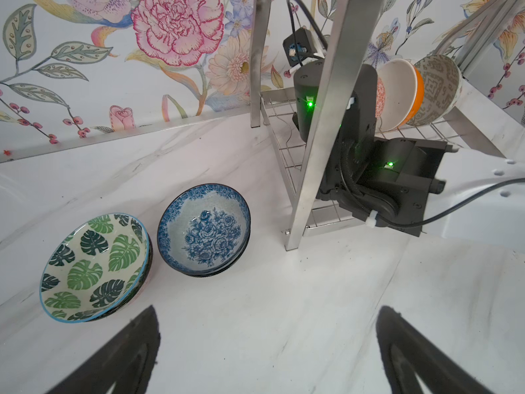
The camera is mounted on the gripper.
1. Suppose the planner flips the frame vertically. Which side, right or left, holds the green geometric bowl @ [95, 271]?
left
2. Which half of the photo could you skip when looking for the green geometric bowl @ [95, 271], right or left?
right
